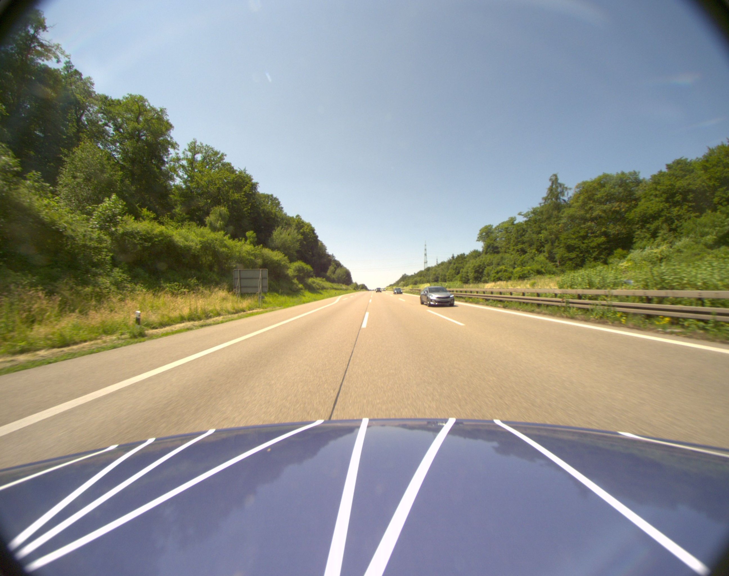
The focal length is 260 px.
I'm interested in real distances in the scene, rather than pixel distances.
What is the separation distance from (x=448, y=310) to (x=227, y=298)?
675 inches

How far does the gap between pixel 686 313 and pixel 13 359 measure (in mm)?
17930

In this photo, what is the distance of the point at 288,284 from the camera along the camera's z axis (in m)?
40.9

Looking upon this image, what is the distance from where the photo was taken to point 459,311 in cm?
1577

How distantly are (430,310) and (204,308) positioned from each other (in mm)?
14191

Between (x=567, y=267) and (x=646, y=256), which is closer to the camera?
(x=646, y=256)

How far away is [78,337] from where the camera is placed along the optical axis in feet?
28.6

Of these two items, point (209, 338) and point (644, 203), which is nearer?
point (209, 338)

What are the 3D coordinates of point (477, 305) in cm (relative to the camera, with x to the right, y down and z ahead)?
(841, 106, 1919)

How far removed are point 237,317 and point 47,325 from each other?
7593mm

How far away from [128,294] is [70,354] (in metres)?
7.63

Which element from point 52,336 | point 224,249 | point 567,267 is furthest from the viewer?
point 567,267

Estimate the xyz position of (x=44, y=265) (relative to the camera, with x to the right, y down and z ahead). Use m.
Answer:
(-14.66, -1.13, 11.66)

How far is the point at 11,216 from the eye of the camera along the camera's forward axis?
10459 mm

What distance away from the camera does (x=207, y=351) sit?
7262 millimetres

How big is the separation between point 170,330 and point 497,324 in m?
14.1

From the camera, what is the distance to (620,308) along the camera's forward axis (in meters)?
8.51

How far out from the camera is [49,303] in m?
10.1

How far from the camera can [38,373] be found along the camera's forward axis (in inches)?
226

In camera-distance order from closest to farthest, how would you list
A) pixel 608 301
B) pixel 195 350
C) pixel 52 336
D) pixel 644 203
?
pixel 195 350 < pixel 52 336 < pixel 608 301 < pixel 644 203

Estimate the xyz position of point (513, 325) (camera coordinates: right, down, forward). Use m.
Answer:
(5.81, 1.35, 10.08)

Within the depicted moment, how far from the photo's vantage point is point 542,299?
1406 cm

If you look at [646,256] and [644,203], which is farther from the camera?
[644,203]
